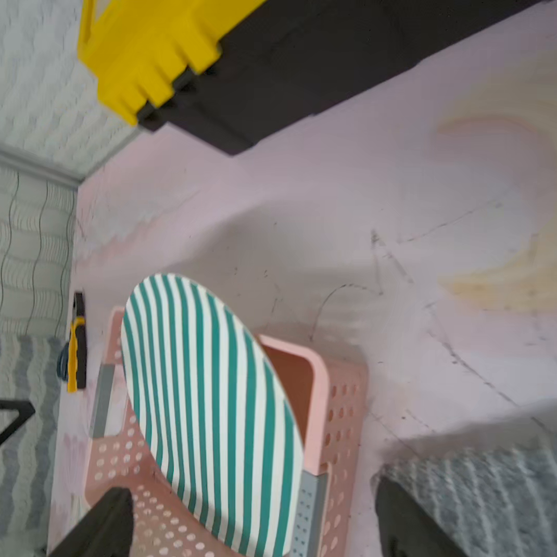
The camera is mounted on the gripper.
- Would the gripper have to move left or right to meet the grey cloth seen at [536, 506]?
- right
- What's the depth to the grey cloth seen at [536, 506]? A rough figure will do.
- 0.17 m
- vertical offset of the grey cloth seen at [536, 506] from the tool axis in the tool frame? A rough figure will do.
- down by 0.07 m
